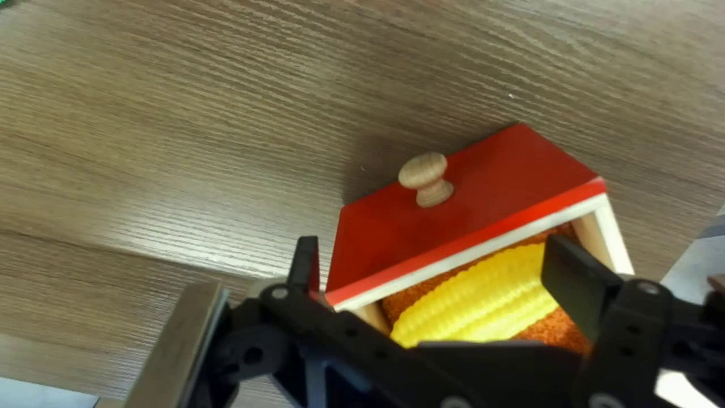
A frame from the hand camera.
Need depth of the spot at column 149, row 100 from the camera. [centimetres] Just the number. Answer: 23.1
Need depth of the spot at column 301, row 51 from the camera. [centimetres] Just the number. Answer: 21.7
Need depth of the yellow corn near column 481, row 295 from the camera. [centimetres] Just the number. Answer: 18.1
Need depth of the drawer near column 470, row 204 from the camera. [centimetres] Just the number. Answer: 17.9
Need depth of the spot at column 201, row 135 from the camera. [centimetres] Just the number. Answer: 24.0
